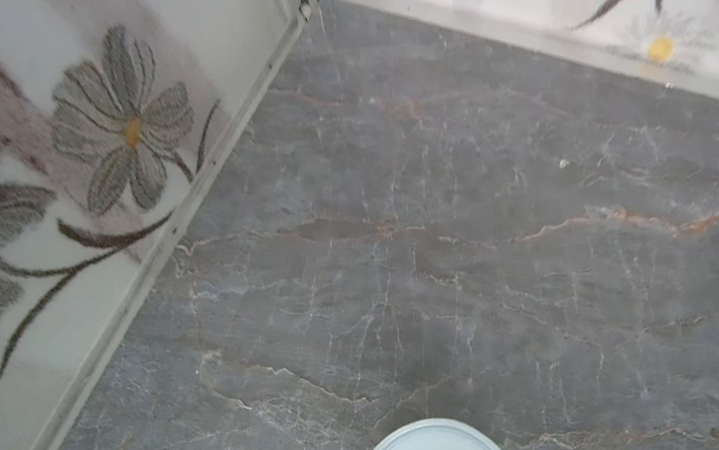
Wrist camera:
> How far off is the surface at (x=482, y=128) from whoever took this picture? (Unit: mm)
Somewhere near 333 mm.
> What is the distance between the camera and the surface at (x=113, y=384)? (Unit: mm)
Its depth is about 293 mm.
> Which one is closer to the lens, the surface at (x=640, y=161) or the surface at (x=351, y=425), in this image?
The surface at (x=351, y=425) is closer to the camera.
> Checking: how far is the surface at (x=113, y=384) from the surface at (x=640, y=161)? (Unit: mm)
360 mm
